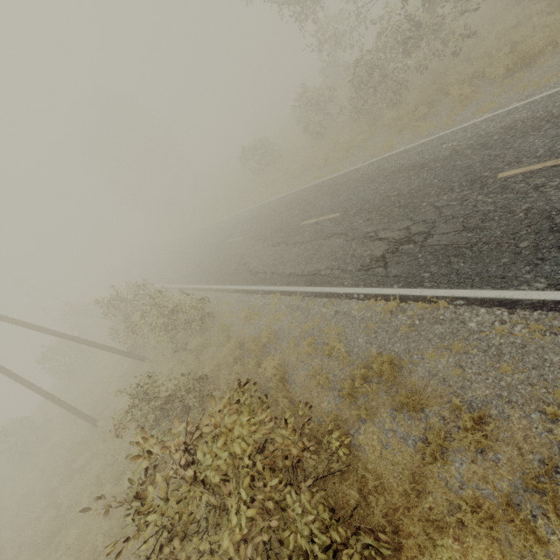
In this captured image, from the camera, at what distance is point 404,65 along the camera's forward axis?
15.0 m

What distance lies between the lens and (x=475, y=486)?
13.5 ft

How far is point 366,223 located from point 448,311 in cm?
453

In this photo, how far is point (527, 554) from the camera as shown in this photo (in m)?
3.51

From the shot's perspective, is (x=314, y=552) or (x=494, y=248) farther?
(x=494, y=248)

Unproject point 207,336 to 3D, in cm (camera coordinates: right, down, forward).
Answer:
(-311, 243, 1205)

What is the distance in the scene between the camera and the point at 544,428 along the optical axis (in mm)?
4031

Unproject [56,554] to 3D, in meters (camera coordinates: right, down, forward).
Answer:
(-7.45, 9.15, 9.34)

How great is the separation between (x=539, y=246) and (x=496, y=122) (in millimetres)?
5646

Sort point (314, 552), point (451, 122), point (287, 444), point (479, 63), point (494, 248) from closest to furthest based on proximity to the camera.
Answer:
1. point (314, 552)
2. point (287, 444)
3. point (494, 248)
4. point (451, 122)
5. point (479, 63)

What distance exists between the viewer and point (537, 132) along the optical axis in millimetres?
7309

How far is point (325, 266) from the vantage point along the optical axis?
9672 mm

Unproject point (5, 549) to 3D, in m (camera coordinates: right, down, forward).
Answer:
(-10.55, 10.39, 10.77)

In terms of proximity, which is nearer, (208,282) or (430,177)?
(430,177)

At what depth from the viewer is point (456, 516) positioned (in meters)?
3.98

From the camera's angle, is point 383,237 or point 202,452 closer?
point 202,452

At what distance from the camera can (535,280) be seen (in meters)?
5.17

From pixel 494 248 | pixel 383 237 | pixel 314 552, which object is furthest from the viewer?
pixel 383 237

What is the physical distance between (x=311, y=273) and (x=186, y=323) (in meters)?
6.15

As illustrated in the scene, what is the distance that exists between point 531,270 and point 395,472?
14.8 ft

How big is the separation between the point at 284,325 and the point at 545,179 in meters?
7.58

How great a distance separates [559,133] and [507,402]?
22.3 ft
